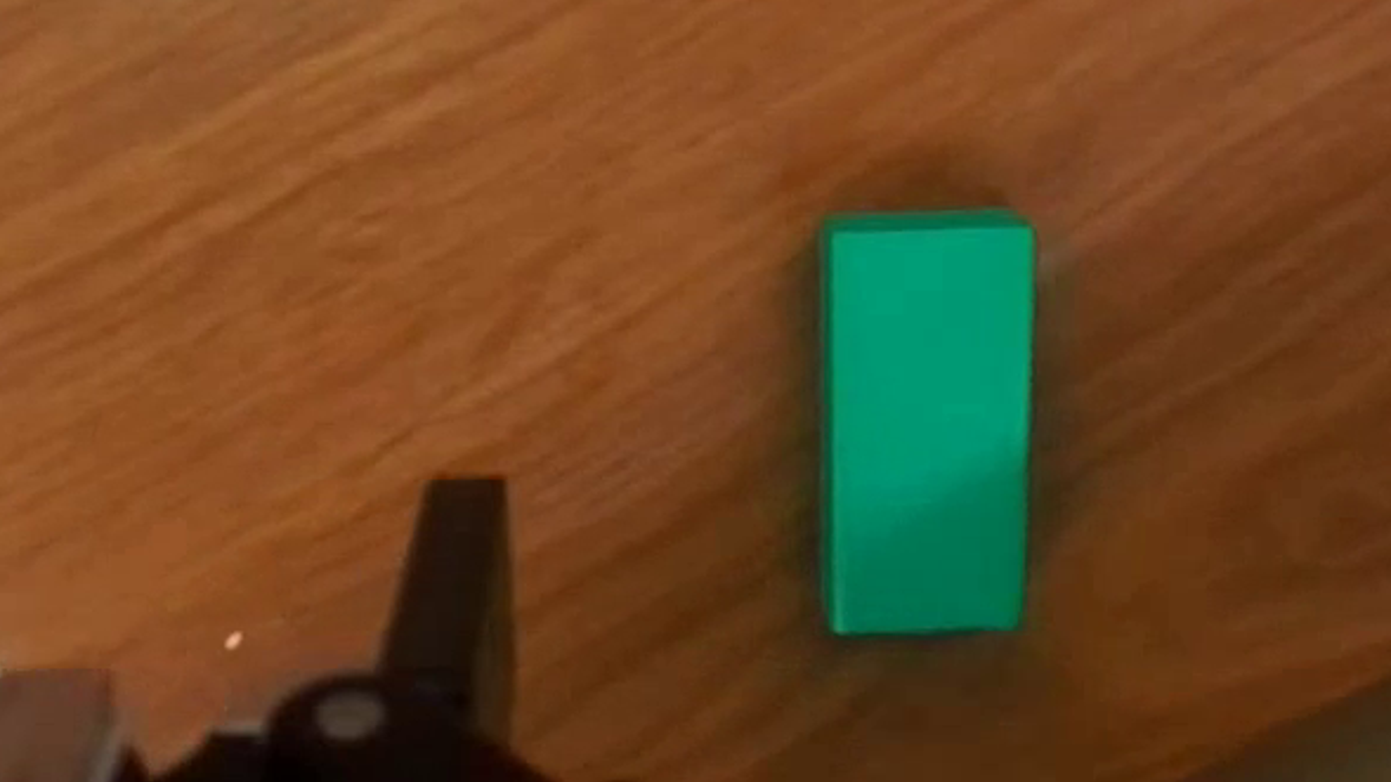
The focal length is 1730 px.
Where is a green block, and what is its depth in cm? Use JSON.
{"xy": [924, 268], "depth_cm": 25.3}
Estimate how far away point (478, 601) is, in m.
0.132
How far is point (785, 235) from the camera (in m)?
0.264
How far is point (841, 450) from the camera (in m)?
0.261
